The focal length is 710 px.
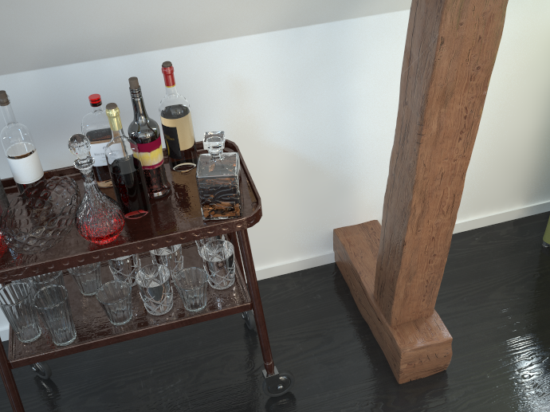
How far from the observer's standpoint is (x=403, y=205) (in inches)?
73.2

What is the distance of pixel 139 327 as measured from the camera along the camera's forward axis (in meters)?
1.91

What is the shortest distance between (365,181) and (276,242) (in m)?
0.39

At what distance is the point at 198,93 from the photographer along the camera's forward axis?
213 centimetres

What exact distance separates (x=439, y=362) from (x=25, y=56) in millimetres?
1490

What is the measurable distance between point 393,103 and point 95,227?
1.13 meters

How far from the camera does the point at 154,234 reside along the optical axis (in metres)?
1.74

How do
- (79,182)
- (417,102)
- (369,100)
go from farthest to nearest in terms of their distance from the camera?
(369,100)
(79,182)
(417,102)

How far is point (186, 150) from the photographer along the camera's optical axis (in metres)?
1.92

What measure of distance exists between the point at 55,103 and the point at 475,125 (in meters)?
1.16

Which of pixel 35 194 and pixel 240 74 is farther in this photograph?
pixel 240 74

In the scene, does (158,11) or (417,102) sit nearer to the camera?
(417,102)

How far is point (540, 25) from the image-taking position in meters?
2.31

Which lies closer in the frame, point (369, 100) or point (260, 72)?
point (260, 72)

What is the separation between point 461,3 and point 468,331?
1.29m

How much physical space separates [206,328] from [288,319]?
28cm

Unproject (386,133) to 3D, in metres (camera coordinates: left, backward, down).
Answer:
(-0.38, -2.40, -0.25)

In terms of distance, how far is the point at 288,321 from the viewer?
8.03 feet

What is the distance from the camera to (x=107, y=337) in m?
1.89

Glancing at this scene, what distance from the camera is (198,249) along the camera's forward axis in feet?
6.87

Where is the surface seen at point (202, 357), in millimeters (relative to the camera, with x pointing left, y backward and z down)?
(240, -2345, 500)

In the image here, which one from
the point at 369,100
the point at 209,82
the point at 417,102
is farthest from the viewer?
the point at 369,100

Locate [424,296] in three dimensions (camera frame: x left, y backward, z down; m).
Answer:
(-0.45, -2.12, 0.27)
